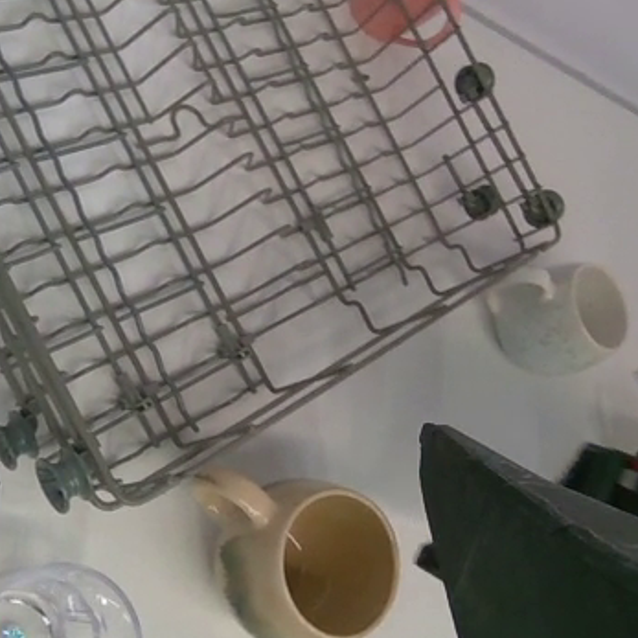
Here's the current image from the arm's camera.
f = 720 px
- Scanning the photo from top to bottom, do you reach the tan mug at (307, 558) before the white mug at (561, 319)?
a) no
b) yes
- a)
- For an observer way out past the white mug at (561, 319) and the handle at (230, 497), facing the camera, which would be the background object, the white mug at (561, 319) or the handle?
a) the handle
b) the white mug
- a)
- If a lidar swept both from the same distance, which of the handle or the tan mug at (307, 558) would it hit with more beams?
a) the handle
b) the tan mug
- b)
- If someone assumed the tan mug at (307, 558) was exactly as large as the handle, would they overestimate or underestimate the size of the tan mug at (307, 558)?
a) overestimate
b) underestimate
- b)
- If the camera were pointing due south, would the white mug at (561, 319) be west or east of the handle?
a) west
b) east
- a)
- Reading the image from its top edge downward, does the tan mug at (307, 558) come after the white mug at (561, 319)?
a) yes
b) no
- a)
